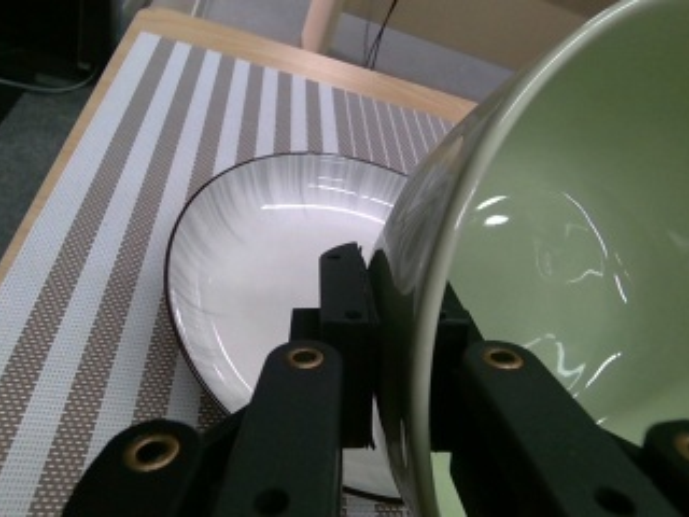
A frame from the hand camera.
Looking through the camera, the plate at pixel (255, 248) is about 22.7cm away.
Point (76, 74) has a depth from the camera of 129.0cm.
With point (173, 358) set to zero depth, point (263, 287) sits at 3.1cm.
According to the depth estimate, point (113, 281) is 19.9cm from the camera.
